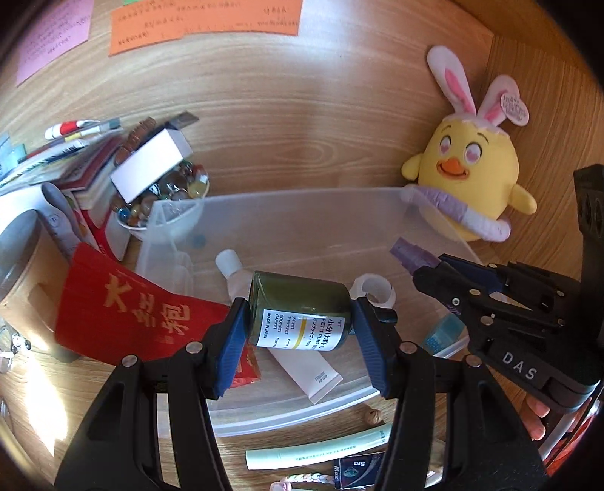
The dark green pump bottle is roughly 4.9 centimeters across.
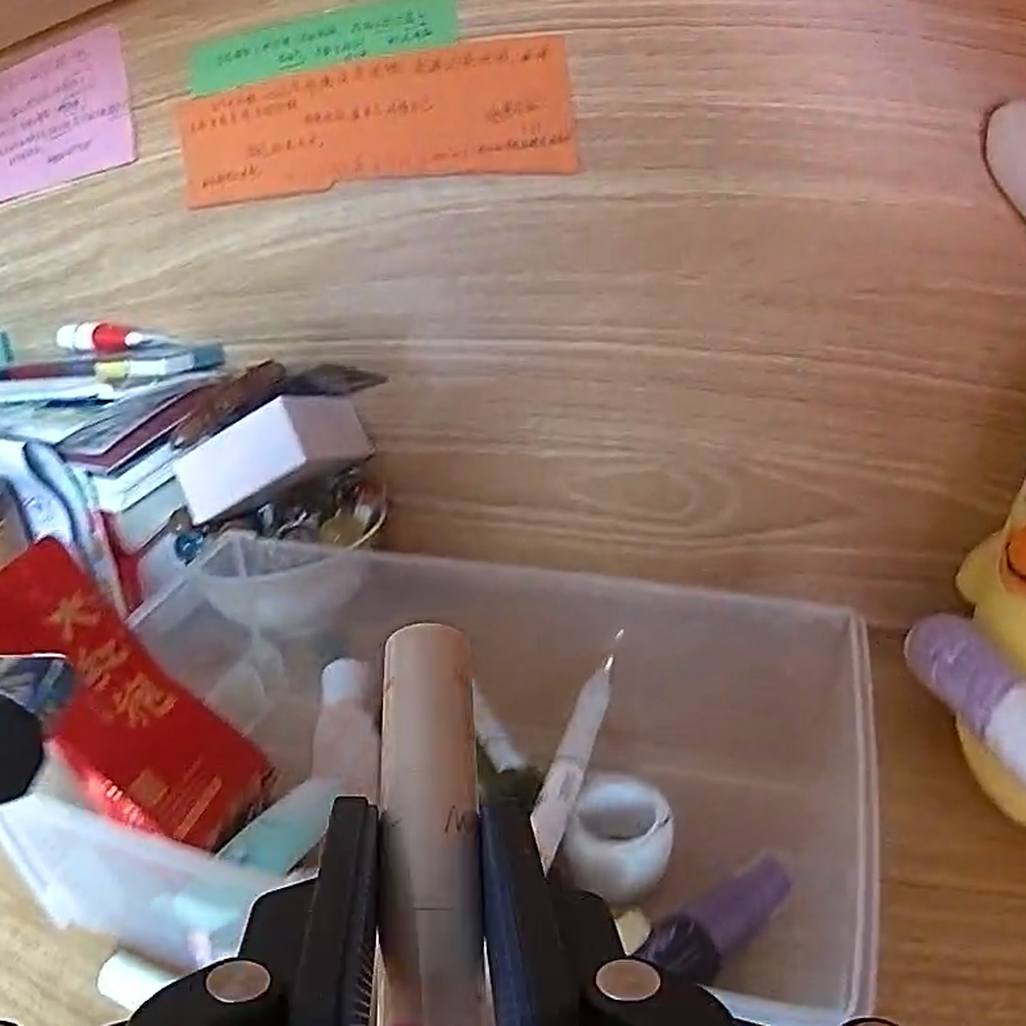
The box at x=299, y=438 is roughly 3.9 centimeters across.
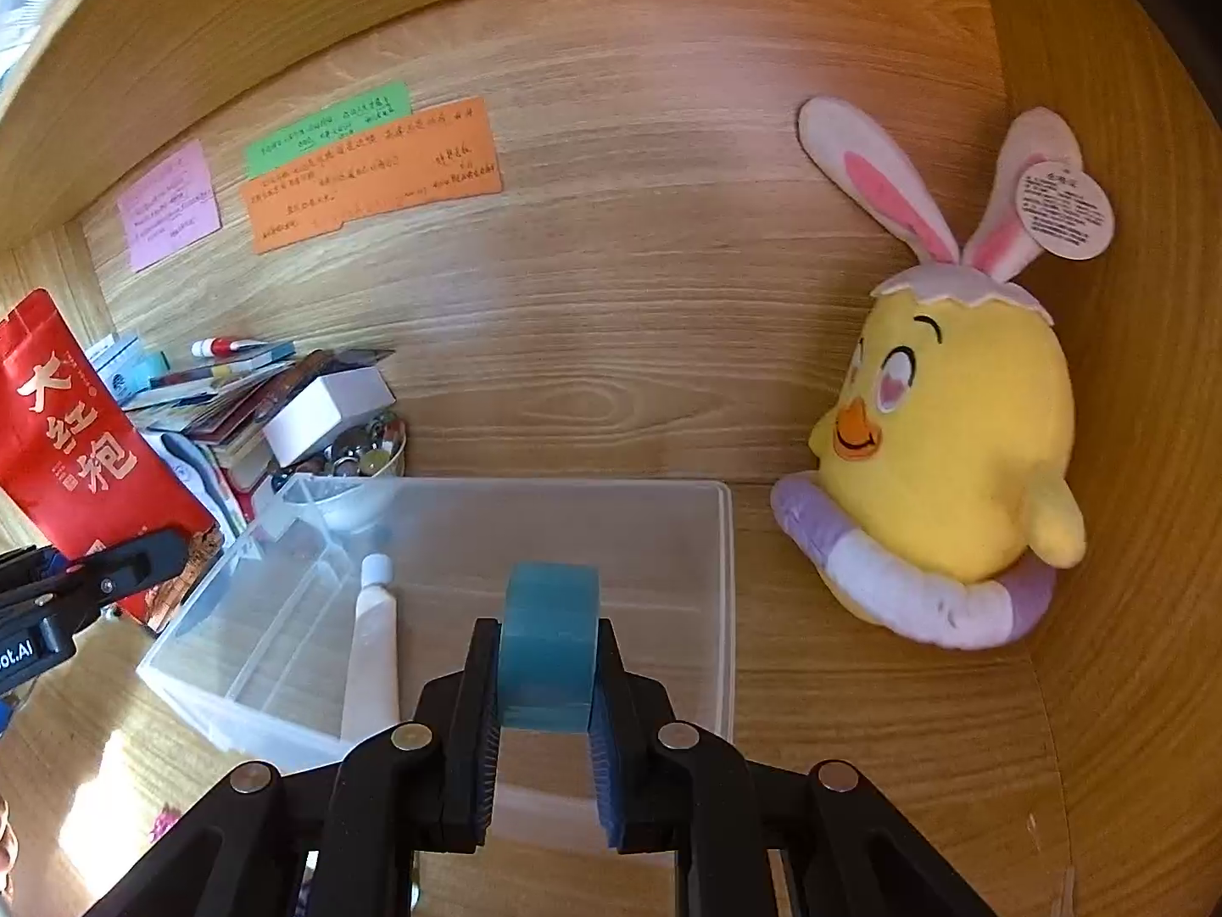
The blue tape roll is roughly 1.8 centimeters across.
